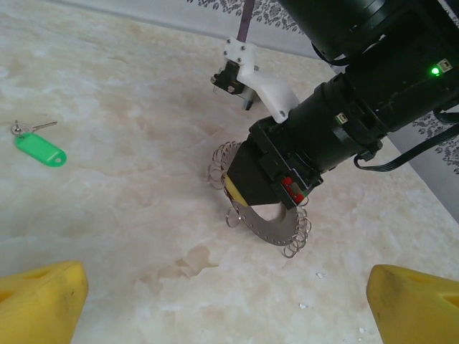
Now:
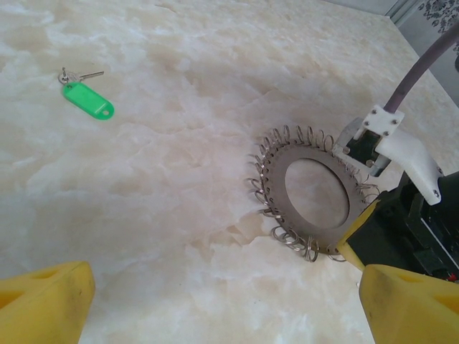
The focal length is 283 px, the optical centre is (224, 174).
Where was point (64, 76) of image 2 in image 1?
[16, 128]
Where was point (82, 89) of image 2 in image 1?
[34, 139]
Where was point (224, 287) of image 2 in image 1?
[172, 318]
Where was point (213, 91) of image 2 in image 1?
[163, 134]
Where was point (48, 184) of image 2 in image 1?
out of view
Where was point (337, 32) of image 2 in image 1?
[279, 75]
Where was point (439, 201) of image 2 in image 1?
moved
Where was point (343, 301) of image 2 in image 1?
[286, 322]
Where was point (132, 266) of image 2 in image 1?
hidden
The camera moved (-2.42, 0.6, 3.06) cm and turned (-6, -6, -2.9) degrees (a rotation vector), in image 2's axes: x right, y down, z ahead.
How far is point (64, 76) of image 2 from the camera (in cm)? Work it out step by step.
Same point in image 1: (16, 128)
Lens distortion: small
With the camera's turn undone = (16, 128) rotated by (6, 6, 2.9) degrees = (57, 92)
Disparity in y = 92 − 76 = 16 px
Pixels from centre = 92 − 174 = -82 px
Depth = (focal length × move down − pixels from centre × move ahead) / disparity = (283 × 0.6 − (-82) × 3.06) / 16 = (169.8 − (-250.92)) / 16 = 420.72 / 16 = 26.3 cm
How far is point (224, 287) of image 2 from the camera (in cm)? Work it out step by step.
Same point in image 1: (172, 318)
Lens distortion: small
With the camera's turn undone = (172, 318) rotated by (6, 6, 2.9) degrees = (198, 279)
Disparity in x = 198 − 224 = -26 px
Pixels from centre = 198 − 224 = -26 px
Depth = (focal length × move right − pixels from centre × move ahead) / disparity = (283 × (-2.42) − (-26) × 3.06) / (-26) = (-684.86 − (-79.56)) / (-26) = -605.3 / (-26) = 23.3 cm
